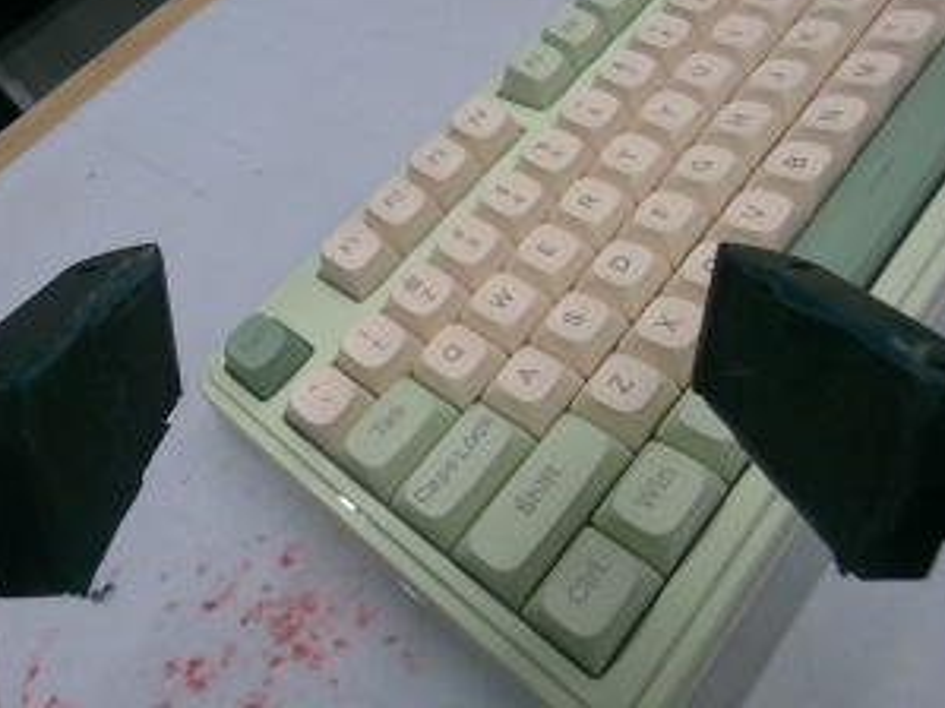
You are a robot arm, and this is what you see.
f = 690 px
- In this photo, which way should my eyes move to go from the green space bar to the green Esc key seen at x=270, y=352, right or left?
- left
- If a tracker's offset is estimated x minus true x (rightward positive), and it put the estimate on the Ctrl key seen at x=595, y=595 when the truth was the green space bar, is the offset positive or negative?
- negative
- Which side of the image, right or left, is nearer to the keyboard seen at x=794, y=99?
- right
- If this shot were printed on clear film and looked at from the front, would the green Esc key seen at x=270, y=352 appear on the left or right of the Ctrl key seen at x=595, y=595?
- left
